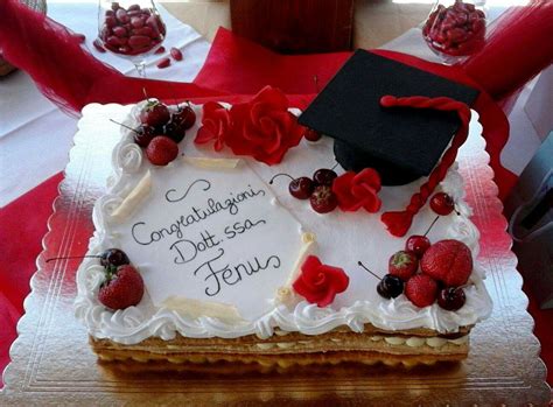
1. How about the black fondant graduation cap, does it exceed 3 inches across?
yes
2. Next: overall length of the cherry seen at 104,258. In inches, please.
2.7 inches
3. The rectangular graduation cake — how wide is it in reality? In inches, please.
13.1 inches
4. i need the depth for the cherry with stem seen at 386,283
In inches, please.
34.5 inches
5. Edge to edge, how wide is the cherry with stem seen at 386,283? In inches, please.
0.7 inches
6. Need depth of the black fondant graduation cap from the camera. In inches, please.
37.2 inches
